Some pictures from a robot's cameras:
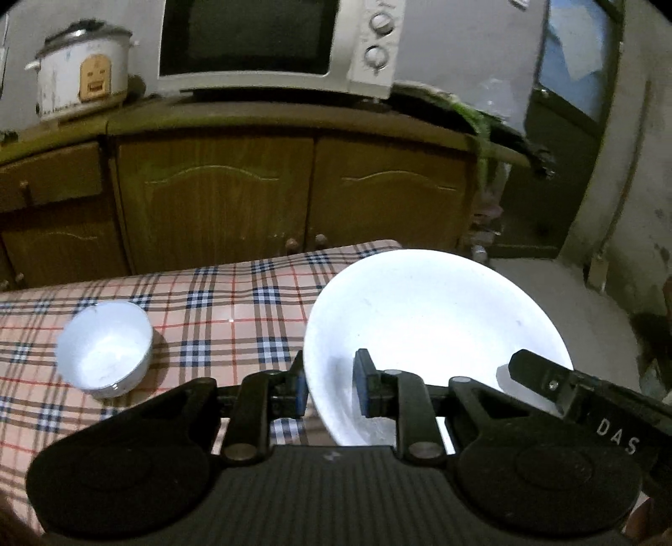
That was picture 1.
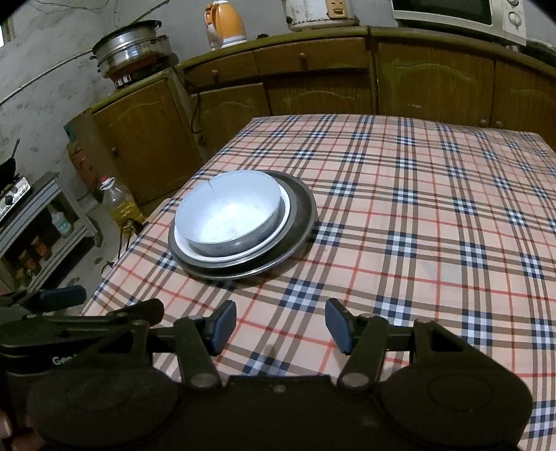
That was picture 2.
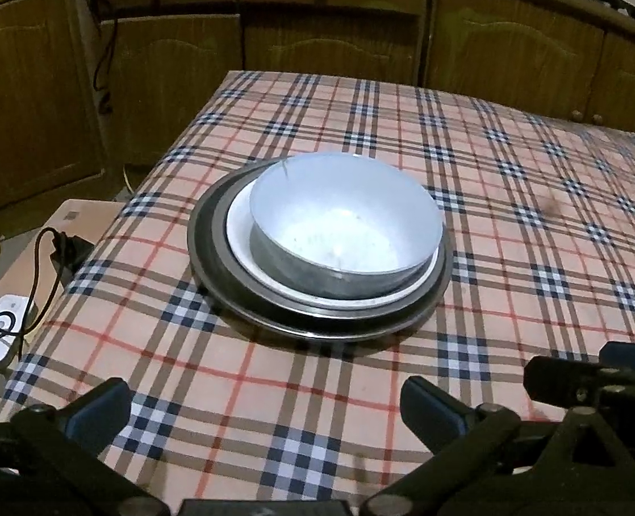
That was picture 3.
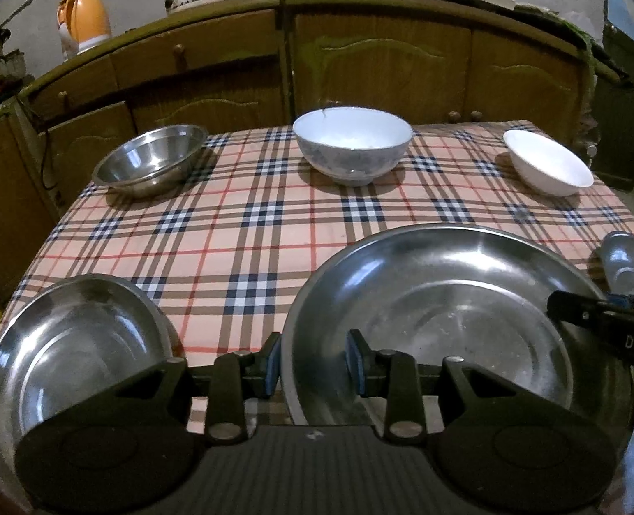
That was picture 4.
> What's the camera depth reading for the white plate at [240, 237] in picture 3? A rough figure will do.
Approx. 29 cm.
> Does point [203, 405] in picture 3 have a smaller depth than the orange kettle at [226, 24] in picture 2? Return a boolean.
True
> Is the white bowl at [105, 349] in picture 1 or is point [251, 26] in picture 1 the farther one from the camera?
Point [251, 26] in picture 1.
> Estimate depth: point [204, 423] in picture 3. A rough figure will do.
Approx. 24 cm.
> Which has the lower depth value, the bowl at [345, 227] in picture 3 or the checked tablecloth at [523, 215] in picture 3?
The bowl.
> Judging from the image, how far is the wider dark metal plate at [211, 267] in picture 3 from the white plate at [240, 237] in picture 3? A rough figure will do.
Approx. 3 cm.
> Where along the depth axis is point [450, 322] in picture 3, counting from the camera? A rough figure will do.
Approx. 32 cm.
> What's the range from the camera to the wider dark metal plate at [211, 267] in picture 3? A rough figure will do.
Approx. 30 cm.
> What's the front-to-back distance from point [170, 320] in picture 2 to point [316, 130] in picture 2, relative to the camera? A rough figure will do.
Approx. 30 cm.
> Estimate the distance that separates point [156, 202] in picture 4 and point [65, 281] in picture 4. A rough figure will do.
Approx. 16 cm.
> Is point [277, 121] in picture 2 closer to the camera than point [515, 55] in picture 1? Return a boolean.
True
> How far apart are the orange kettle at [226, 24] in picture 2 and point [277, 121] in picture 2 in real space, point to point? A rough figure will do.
Approx. 58 cm.
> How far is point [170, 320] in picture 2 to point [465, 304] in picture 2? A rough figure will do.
Approx. 34 cm.
